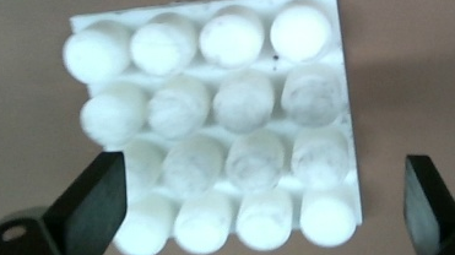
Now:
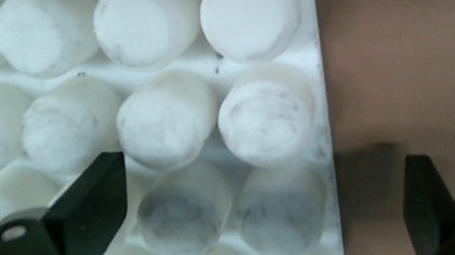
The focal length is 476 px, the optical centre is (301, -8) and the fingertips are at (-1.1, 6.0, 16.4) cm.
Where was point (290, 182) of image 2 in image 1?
[328, 138]
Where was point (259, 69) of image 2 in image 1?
[307, 67]
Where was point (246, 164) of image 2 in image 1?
[299, 127]
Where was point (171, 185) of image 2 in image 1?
[249, 144]
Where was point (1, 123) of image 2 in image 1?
[133, 108]
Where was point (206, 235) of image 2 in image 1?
[273, 176]
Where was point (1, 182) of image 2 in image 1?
[130, 149]
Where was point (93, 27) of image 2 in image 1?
[199, 44]
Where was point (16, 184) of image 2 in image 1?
[138, 150]
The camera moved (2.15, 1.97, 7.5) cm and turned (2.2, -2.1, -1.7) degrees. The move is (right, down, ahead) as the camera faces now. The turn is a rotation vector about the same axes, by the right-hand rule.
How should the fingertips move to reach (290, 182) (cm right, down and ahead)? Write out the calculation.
In image 1: (328, 138)
Lens distortion: small
With the camera's turn undone = (328, 138) rotated by (-2.2, 2.1, 1.7) degrees = (341, 160)
Shift in x = 341 - 290 = 51 px
Pixels from centre = 341 - 301 = 40 px
Depth = (focal length * move right - pixels from centre * move ahead) / shift = (476 * 2.15 - 40 * 7.5) / 51 = (1023.4 - 300) / 51 = 723.4 / 51 = 14.2 cm
Right of the camera = (x - centre x) * depth / focal length = (290 - 301) * 14.2 / 476 = -0.3 cm
Down from the camera = (y - centre y) * depth / focal length = (182 - (-8)) * 14.2 / 476 = 5.7 cm
Offset = (right, down, depth) - fingertips = (-0.3, 5.7, 14.2) - (-1.1, 6.0, 16.4) = (0.8, -0.3, -2.2) cm
Between the fingers? yes
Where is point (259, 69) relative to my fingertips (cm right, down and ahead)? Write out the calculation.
In image 1: (307, 67)
Lens distortion: small
With the camera's turn undone = (307, 67) rotated by (-2.2, 2.1, 1.7) degrees = (322, 86)
Shift in x = 322 - 259 = 63 px
Pixels from centre = 322 - 301 = 21 px
Depth = (focal length * move right - pixels from centre * move ahead) / shift = (476 * 2.15 - 21 * 7.5) / 63 = (1023.4 - 157.5) / 63 = 865.9 / 63 = 13.7 cm
Right of the camera = (x - centre x) * depth / focal length = (259 - 301) * 13.7 / 476 = -1.2 cm
Down from the camera = (y - centre y) * depth / focal length = (69 - (-8)) * 13.7 / 476 = 2.2 cm
Offset = (right, down, depth) - fingertips = (-1.2, 2.2, 13.7) - (-1.1, 6.0, 16.4) = (-0.1, -3.8, -2.7) cm
Between the fingers? no
